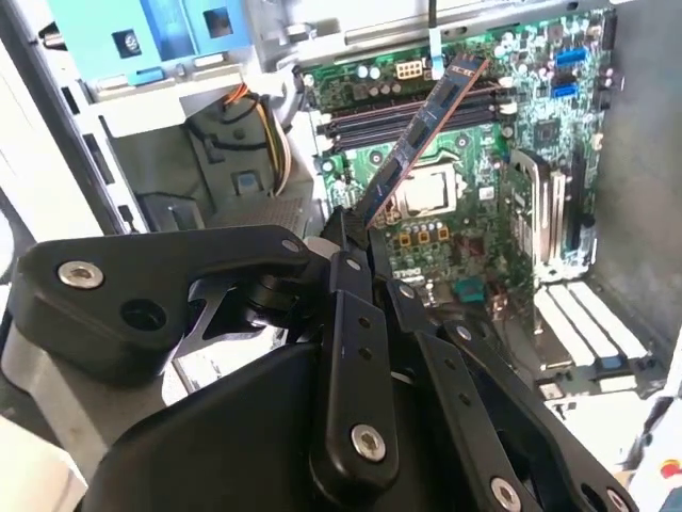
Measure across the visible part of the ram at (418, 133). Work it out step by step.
True size ~ 6.9 cm
Edge pixels: (361, 215), (474, 55)
Apparent size = sqrt((474 - 361)**2 + (215 - 55)**2) = 196 px
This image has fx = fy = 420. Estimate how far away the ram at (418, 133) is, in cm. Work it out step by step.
Distance from the camera = focal length * true size / apparent size = 420 * 6.9 / 196 = 14.8 cm
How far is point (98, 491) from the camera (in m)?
0.049
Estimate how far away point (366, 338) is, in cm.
8.6
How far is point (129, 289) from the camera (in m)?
0.071
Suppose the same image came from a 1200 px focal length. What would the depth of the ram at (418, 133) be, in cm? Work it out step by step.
Distance from the camera = focal length * true size / apparent size = 1200 * 6.9 / 196 = 42.2 cm
